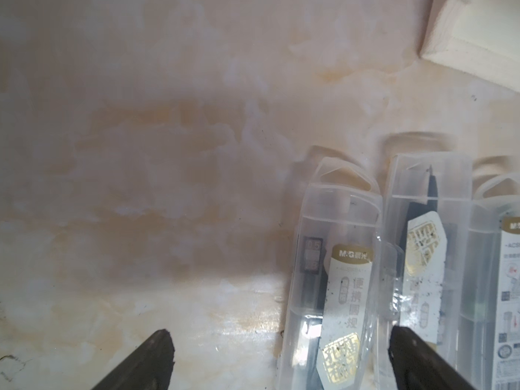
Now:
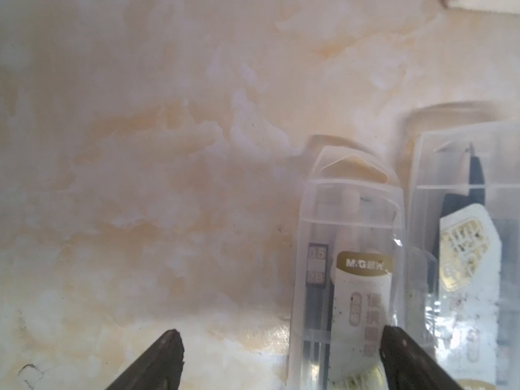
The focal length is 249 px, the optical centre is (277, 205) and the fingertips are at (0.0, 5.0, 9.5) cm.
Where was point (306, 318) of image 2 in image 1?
[301, 299]
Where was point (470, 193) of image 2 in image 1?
[428, 203]
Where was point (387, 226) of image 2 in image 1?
[370, 225]
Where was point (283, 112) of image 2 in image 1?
[289, 123]
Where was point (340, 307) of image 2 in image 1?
[332, 288]
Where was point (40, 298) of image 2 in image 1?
[26, 286]
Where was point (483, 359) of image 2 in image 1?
[430, 326]
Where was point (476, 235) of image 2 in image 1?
[431, 235]
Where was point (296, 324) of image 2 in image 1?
[291, 304]
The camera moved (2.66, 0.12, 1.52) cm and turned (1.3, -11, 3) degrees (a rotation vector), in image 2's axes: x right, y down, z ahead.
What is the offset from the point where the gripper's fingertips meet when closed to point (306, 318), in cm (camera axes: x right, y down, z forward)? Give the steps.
Same point in image 1: (301, 299)
Lens distortion: small
Corrected for the turn = (301, 299) rotated by (-1.3, 11, -3) degrees = (357, 307)
Parallax in x = 357 - 306 = 51 px
Pixels from centre = 357 - 277 = 80 px
Depth = (focal length * move right - pixels from centre * move ahead) / parallax = (249 * 2.66 - 80 * 1.52) / 51 = (662.34 - 121.6) / 51 = 540.74 / 51 = 10.6 cm
Right of the camera ~ 1.2 cm
Down from the camera ~ 4.5 cm
Offset = (right, down, depth) - fingertips = (1.2, 4.5, 10.6) - (0.0, 5.0, 9.5) = (1.2, -0.5, 1.1) cm
Would the fingertips close on that exact spot? maybe
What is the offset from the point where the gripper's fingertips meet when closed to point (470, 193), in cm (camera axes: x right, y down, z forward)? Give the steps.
Same point in image 1: (428, 203)
Lens distortion: small
Corrected for the turn = (428, 203) rotated by (-1.3, 11, -3) degrees = (503, 198)
Parallax in x = 503 - 470 = 33 px
Pixels from centre = 503 - 277 = 226 px
Depth = (focal length * move right - pixels from centre * move ahead) / parallax = (249 * 2.66 - 226 * 1.52) / 33 = (662.34 - 343.52) / 33 = 318.82 / 33 = 9.7 cm
Right of the camera = (x - centre x) * depth / focal length = (470 - 277) * 9.7 / 249 = 7.5 cm
Down from the camera = (y - centre y) * depth / focal length = (193 - 205) * 9.7 / 249 = -0.5 cm
Offset = (right, down, depth) - fingertips = (7.5, -0.5, 9.7) - (0.0, 5.0, 9.5) = (7.5, -5.5, 0.2) cm
Would the fingertips close on that exact spot? no
